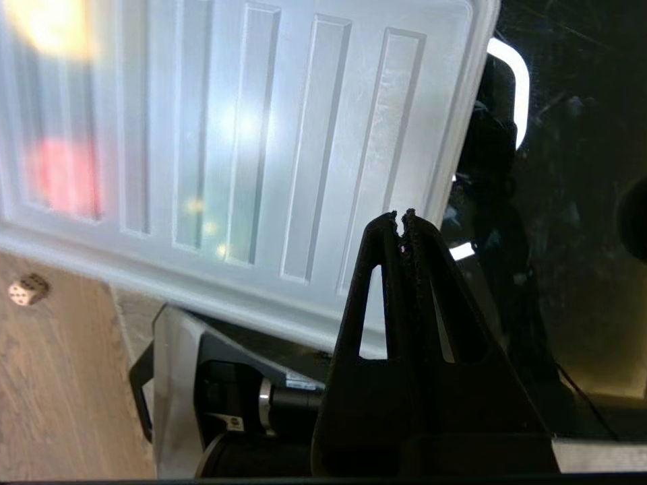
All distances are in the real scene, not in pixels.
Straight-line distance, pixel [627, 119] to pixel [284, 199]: 0.189 m.
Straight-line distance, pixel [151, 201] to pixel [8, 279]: 1.031 m.
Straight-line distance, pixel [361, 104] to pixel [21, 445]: 1.553 m.
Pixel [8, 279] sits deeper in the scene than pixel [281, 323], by 0.819 m.
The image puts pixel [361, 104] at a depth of 0.191 m.
